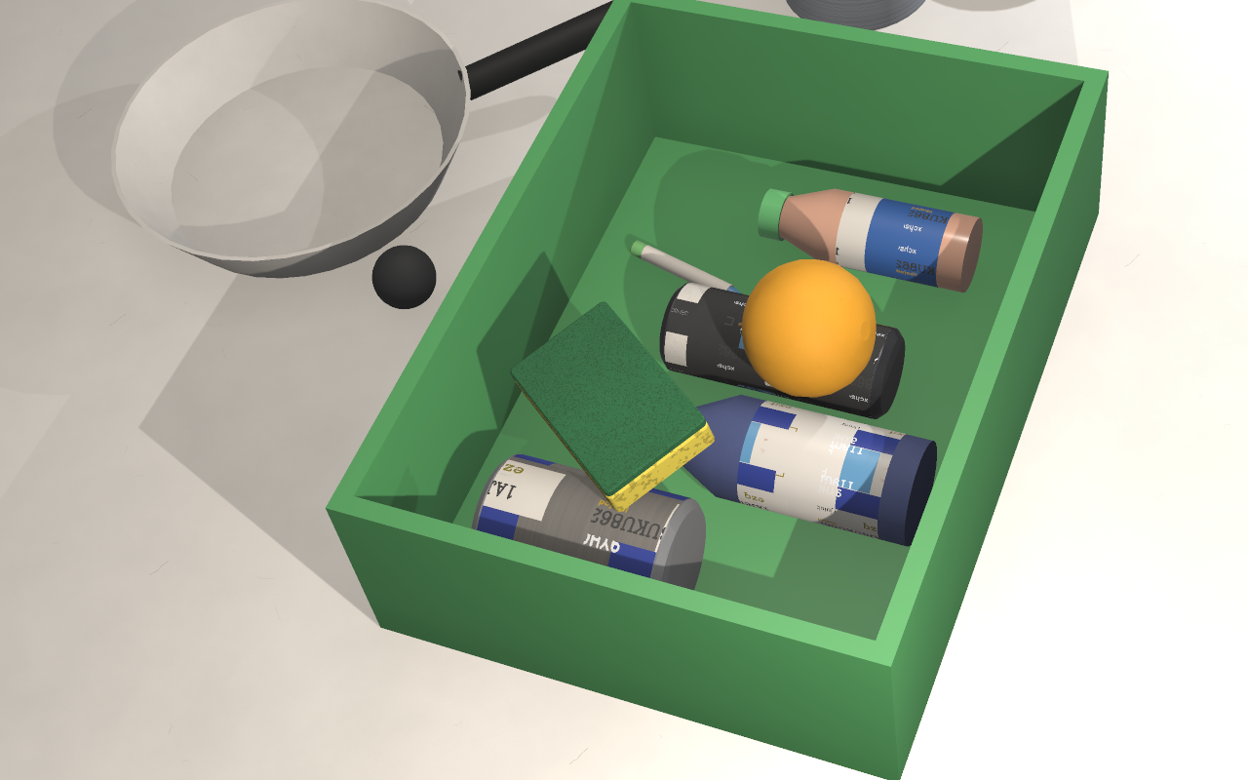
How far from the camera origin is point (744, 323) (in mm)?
1079

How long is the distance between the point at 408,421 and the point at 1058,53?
0.526m

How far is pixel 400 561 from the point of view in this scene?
1036 mm

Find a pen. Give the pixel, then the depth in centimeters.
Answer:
(678,266), 122.8 centimeters

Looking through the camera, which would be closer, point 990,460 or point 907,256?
point 990,460

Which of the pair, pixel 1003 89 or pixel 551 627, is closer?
pixel 551 627

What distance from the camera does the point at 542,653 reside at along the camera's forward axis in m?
1.059

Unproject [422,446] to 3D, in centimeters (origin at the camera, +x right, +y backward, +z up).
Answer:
(-10.9, -108.6, -3.0)

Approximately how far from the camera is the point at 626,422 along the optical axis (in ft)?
3.417

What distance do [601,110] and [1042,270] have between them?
297 mm

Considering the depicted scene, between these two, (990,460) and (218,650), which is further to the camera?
(218,650)

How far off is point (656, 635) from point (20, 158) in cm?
65.4

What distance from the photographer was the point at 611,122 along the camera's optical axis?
1.235 metres

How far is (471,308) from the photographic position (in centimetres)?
110.5

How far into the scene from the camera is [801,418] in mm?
1087

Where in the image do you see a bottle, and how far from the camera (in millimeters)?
(877, 235), 1180 millimeters

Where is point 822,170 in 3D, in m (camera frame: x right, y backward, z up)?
(0.126, -1.273, 0.140)

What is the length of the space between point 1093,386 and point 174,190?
2.024 ft

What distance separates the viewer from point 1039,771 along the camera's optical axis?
1009mm
